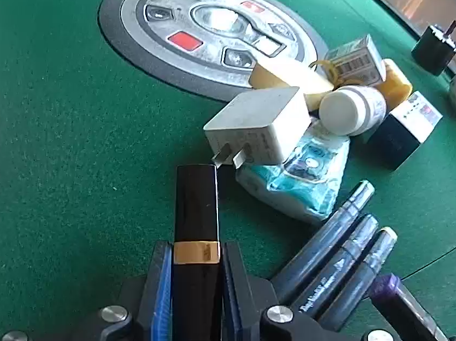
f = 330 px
From the middle of the image, which direction, left or right, should a sideways sweep go so that it reaches the border having never met the tissue pack?
A: right
B: left
B
If you slide a card upward over the picture from the bottom, which of the white charger or the tissue pack disappears sooner?
A: the white charger
B: the tissue pack
B
If a zoomed-in crop is centered on the tissue pack and I want it on the black lipstick tube instead, which way do I slide the crop, right or left?
A: left
B: right
A
